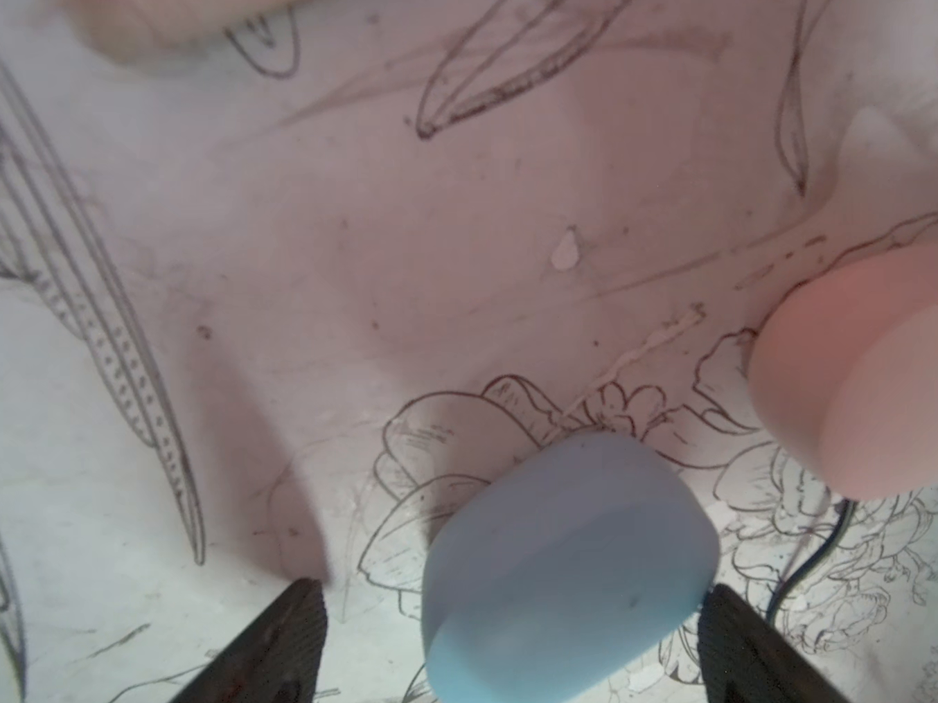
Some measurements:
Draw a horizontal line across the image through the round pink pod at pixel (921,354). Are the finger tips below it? Yes
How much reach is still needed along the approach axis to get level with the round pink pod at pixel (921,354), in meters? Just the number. 0.006
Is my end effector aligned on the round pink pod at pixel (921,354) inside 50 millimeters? No
